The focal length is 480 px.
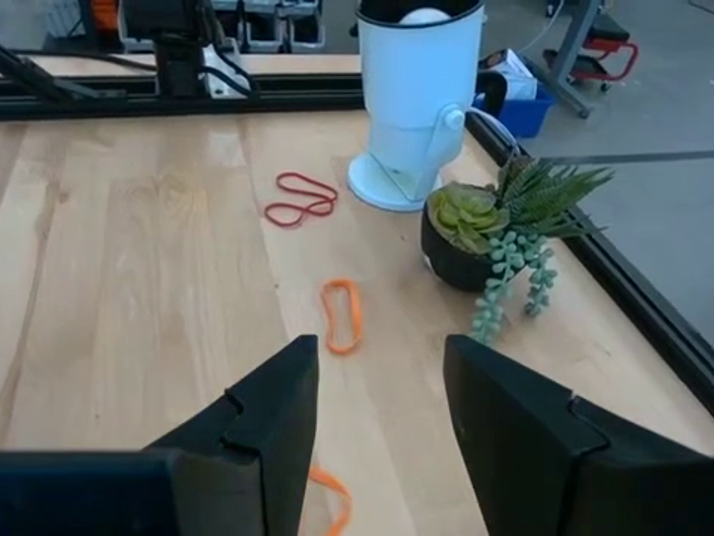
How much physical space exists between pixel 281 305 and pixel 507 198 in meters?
0.20

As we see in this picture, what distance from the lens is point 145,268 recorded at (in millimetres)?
397

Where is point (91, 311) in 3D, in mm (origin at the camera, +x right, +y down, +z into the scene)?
(-204, 34, 357)

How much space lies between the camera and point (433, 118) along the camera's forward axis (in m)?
0.43

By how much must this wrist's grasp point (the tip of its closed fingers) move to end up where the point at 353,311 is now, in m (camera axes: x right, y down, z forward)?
(-0.009, 0.016, 0.281)

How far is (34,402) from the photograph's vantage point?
0.984 ft

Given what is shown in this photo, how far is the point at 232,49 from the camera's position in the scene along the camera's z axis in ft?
2.17

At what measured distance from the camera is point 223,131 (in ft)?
1.85

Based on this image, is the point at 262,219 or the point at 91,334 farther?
the point at 262,219

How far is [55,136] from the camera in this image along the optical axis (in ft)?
1.69

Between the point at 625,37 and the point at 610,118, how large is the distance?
52.7cm

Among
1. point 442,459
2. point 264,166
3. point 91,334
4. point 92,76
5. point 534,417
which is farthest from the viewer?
point 92,76

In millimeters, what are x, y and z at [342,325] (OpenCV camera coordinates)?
(-12, 46, 384)

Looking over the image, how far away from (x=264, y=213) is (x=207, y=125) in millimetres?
179

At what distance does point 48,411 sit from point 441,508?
255 mm

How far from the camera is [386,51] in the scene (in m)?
0.39

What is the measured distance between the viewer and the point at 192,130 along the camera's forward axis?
1.833 ft

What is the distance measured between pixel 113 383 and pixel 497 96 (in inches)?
23.73

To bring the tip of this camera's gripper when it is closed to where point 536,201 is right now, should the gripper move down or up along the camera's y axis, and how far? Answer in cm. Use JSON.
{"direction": "up", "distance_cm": 7.0}

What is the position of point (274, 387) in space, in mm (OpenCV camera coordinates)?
(-13, 19, 76)

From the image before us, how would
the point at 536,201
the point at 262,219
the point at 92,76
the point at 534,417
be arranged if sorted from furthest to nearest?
the point at 92,76 → the point at 262,219 → the point at 536,201 → the point at 534,417

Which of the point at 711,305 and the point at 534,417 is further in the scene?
the point at 711,305

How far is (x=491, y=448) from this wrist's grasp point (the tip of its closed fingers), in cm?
3.5

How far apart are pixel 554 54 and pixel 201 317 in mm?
3319

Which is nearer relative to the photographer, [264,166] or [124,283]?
[124,283]

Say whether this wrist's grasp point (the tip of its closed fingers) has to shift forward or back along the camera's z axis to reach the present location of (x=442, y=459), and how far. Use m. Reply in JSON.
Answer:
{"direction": "forward", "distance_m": 0.206}

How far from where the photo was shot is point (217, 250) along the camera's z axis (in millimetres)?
424
